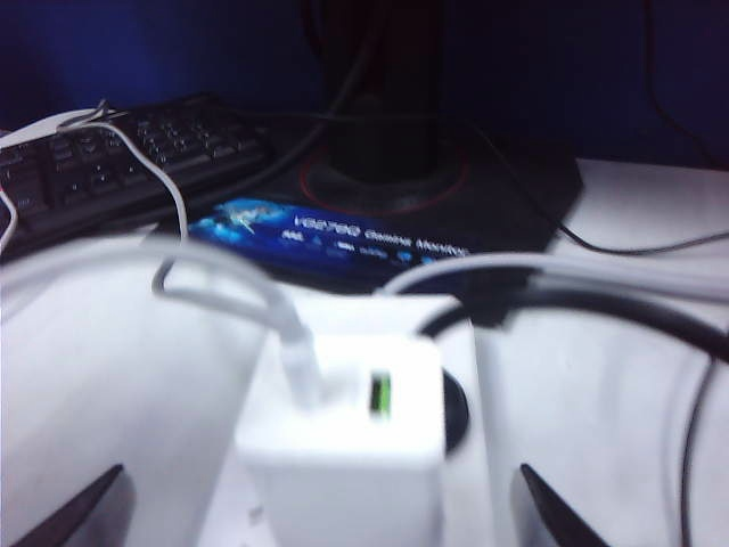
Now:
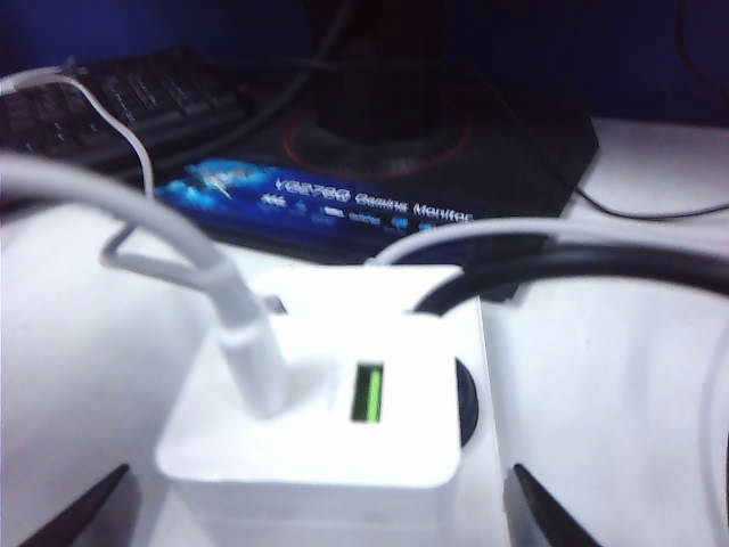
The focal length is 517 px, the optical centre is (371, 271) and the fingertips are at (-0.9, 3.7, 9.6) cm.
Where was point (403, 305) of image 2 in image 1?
[405, 328]
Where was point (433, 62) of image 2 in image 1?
[433, 114]
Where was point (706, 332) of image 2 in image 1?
[672, 356]
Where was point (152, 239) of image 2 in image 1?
[188, 273]
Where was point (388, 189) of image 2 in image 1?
[393, 226]
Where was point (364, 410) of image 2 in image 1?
[376, 406]
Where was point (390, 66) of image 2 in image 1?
[395, 117]
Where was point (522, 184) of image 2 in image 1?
[512, 221]
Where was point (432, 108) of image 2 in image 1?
[432, 153]
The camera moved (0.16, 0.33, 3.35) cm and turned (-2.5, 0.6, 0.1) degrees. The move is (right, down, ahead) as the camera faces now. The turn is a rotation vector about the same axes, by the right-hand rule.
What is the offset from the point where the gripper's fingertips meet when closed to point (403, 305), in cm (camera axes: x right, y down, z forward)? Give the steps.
In image 1: (405, 328)
Lens distortion: small
Corrected for the turn = (405, 328) rotated by (2.5, -0.6, -0.1) degrees = (400, 305)
Disparity in x = 400 − 403 = -3 px, too small to triangulate
Depth by eye ≈ 18.7 cm
Right of the camera = (x − centre x) × depth / focal length = (403 − 371) × 18.7 / 517 = 1.2 cm
Down from the camera = (y − centre y) × depth / focal length = (305 − 271) × 18.7 / 517 = 1.2 cm
From the fingertips = (right, down, depth) − fingertips = (1.2, 1.2, 18.7) − (-0.9, 3.7, 9.6) = (2.1, -2.5, 9.1) cm
Between the fingers? no
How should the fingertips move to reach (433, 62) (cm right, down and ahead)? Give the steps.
In image 1: (433, 114)
Lens distortion: small
Corrected for the turn = (433, 114) rotated by (2.5, -0.6, -0.1) degrees = (428, 89)
Disparity in y = 89 − 62 = 27 px
Pixels from centre = 89 − 271 = -182 px
Depth = (focal length × move down − pixels from centre × move ahead) / disparity = (517 × 0.33 − (-182) × 3.35) / 27 = (170.61 − (-609.7)) / 27 = 780.31 / 27 = 28.9 cm
Right of the camera = (x − centre x) × depth / focal length = (433 − 371) × 28.9 / 517 = 3.5 cm
Down from the camera = (y − centre y) × depth / focal length = (62 − 271) × 28.9 / 517 = -11.7 cm
From the fingertips = (right, down, depth) − fingertips = (3.5, -11.7, 28.9) − (-0.9, 3.7, 9.6) = (4.4, -15.4, 19.3) cm
Between the fingers? no
